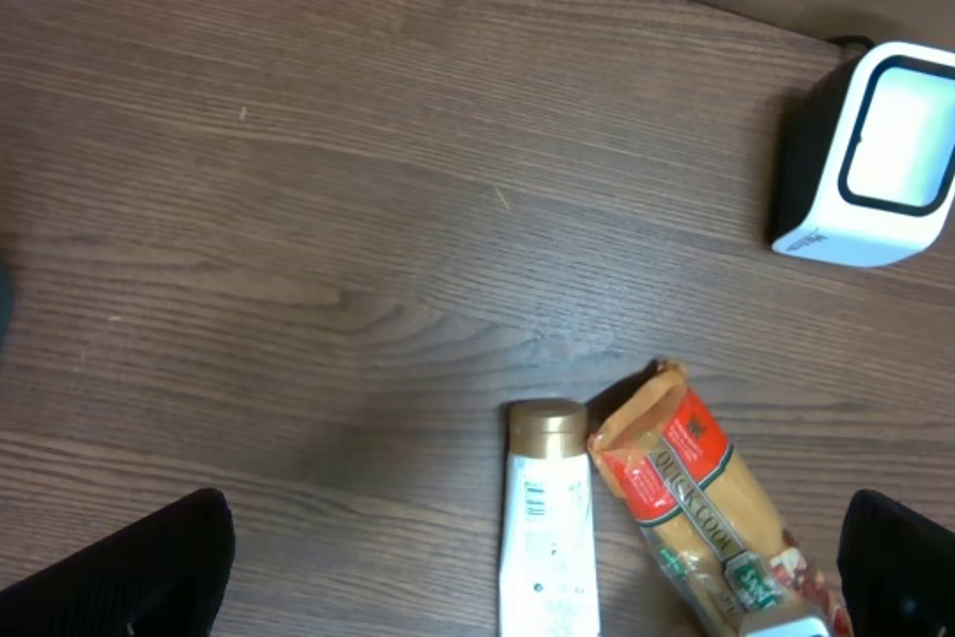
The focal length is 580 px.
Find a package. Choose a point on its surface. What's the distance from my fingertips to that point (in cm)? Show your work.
Where the fingertips would meet: at (522, 523), depth ≈ 9.5 cm
Package: at (672, 468), depth ≈ 35.1 cm
Forward = object depth − fingertip depth = 35.1 − 9.5 = 25.6 cm
Right of the fingertips ≈ 9.0 cm
Down from the fingertips ≈ 5.7 cm
Distance = √(forward² + right² + down²) = √(25.6² + 9.0² + 5.7²) = 27.7 cm
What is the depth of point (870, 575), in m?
0.079
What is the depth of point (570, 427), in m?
0.345
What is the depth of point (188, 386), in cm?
35.3
